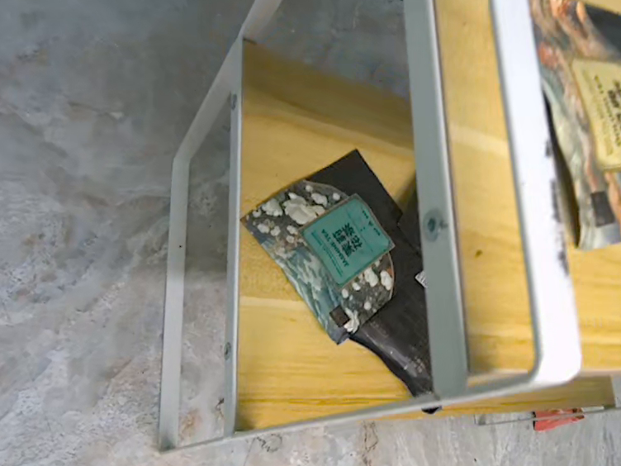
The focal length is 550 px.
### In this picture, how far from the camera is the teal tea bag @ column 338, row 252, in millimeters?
Around 307 millimeters.

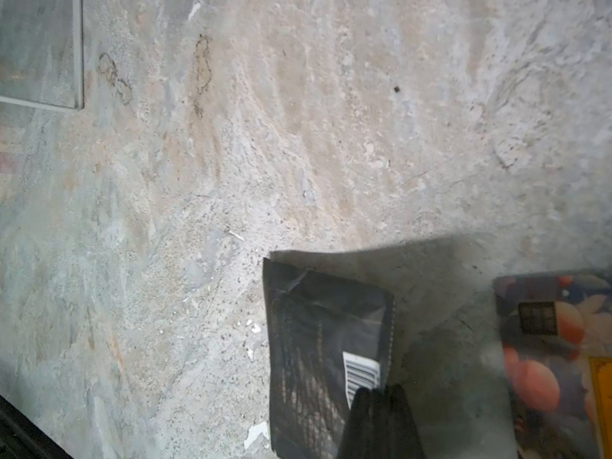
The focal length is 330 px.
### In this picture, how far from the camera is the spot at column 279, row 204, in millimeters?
Around 150 millimeters.

